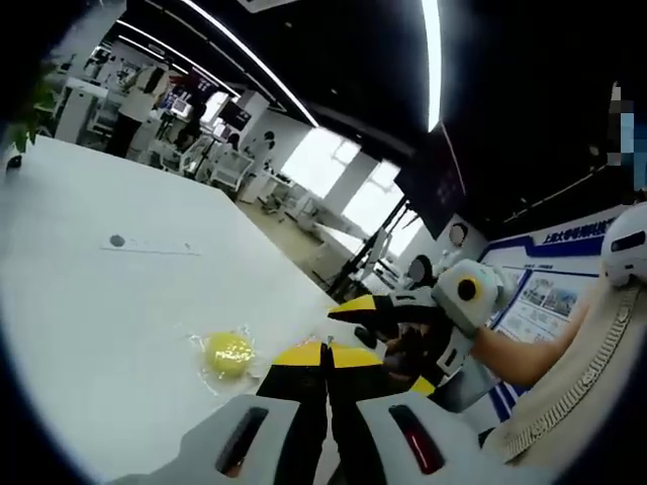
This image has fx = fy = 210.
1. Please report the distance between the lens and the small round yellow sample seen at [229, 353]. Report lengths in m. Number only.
0.29
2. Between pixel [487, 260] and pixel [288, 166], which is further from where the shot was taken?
pixel [288, 166]
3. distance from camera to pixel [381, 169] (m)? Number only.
4.92
